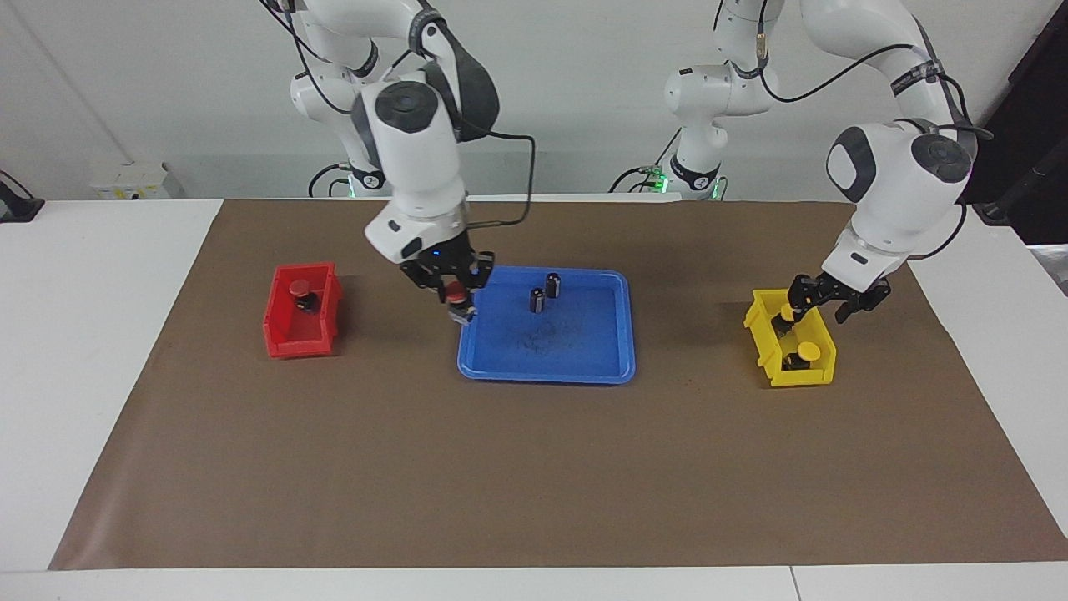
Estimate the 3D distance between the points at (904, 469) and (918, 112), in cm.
58.6
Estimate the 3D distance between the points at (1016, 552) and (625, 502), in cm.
61.9
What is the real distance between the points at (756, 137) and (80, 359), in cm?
203.5
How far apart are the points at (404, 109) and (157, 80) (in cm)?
159.2
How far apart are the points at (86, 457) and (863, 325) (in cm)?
146.2
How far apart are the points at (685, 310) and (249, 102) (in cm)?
154.8
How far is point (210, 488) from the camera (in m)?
0.843
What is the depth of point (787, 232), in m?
1.200
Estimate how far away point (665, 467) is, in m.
0.879
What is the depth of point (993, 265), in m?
1.170
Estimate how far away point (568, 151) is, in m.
1.900
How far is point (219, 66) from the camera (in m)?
1.574
